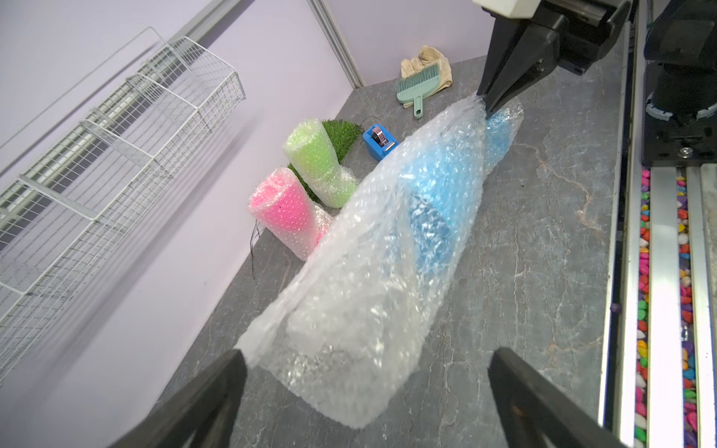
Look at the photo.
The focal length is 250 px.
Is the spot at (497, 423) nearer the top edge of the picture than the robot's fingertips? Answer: No.
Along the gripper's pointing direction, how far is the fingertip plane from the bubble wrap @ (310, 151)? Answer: For the fingertips to be even with the bubble wrap @ (310, 151), the arm must advance 0.428 m.
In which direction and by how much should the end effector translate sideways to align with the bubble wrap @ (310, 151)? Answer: I need to move sideways to line up with the bubble wrap @ (310, 151), and the move is 0.098 m left.
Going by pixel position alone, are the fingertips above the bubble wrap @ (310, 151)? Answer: No.
